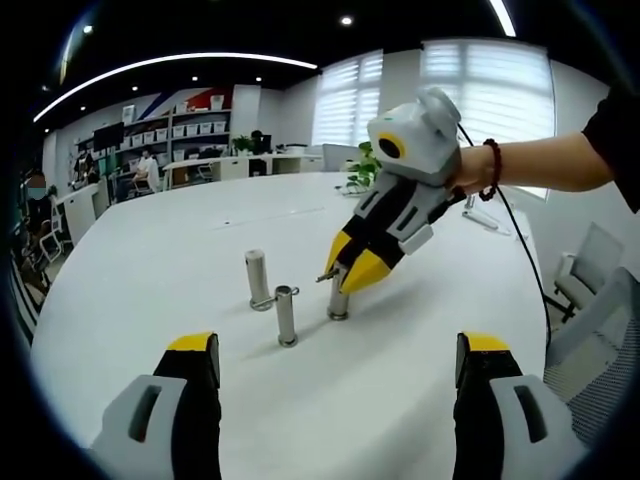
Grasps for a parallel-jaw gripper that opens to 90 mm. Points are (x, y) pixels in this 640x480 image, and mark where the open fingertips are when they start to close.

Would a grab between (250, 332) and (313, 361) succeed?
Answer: No

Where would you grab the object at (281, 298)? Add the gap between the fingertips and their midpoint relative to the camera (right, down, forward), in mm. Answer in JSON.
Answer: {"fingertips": [[265, 324], [302, 311]], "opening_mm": 35, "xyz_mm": [-40, 63, 168]}

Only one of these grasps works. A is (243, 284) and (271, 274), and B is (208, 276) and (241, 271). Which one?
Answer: A

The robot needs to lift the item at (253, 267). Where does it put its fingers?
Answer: [[240, 287], [277, 278]]

